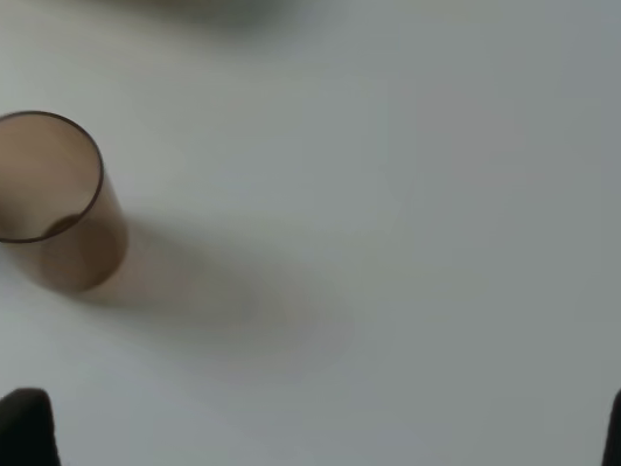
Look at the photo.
pixel (21, 116) camera depth: 14.2 inches.
camera depth of pixel (527, 456): 15.9 inches.
pixel (333, 394) distance from lens: 16.1 inches.
line length pixel (21, 116) to pixel (309, 33): 8.6 inches.
dist pixel (462, 143) to pixel (527, 456): 7.9 inches.
